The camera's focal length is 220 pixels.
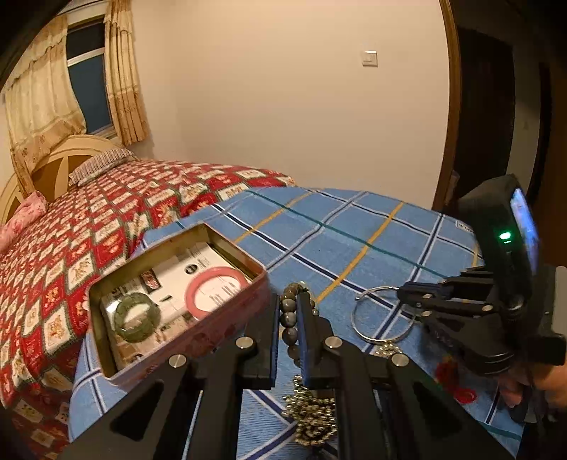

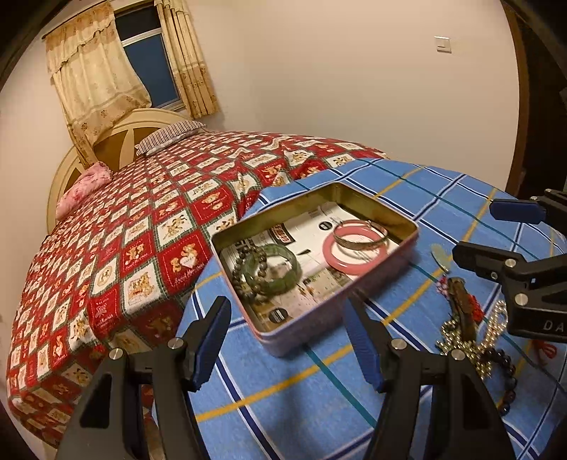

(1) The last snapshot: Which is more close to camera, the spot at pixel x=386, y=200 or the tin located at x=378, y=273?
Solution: The tin located at x=378, y=273
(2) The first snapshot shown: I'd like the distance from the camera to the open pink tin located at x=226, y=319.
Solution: 0.191 m
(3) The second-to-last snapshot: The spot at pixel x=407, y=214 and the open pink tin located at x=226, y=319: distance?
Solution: 0.325 m
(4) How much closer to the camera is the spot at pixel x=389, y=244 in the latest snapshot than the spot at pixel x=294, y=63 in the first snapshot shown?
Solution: 0.772 m
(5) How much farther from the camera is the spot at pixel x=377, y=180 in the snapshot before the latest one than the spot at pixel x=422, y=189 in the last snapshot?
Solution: 0.886 m
